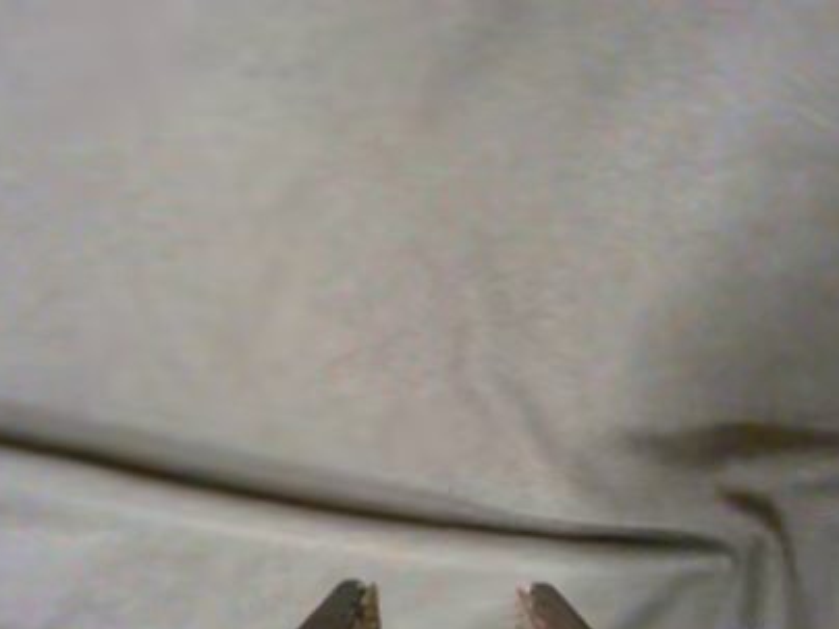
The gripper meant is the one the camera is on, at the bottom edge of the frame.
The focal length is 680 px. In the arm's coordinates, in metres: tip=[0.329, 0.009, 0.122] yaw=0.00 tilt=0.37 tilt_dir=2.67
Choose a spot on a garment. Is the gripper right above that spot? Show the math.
Garment: at (459, 299)
Spot straight below the gripper: (580, 375)
Error right in the image ≈ -0.042 m
Error up in the image ≈ 0.022 m
Image right, in the arm's axes = (cos(yaw), sin(yaw)) = (cos(0.00), sin(0.00)) = (1.000, 0.000)
Image up, in the arm's axes = (-sin(yaw), cos(yaw)) = (0.000, 1.000)
Move = error right × image right + error up × image up = -0.042 × (1.000, 0.000) + 0.022 × (0.000, 1.000) = (-0.042, 0.022) m
Target = tip + move = (0.329, 0.009) + (-0.042, 0.022) = (0.287, 0.031) m
Length of the move = √((-0.042)² + 0.022²) = 0.047 m
Lined up (within 0.02 m)? 0.047 ≥ 0.02, so no
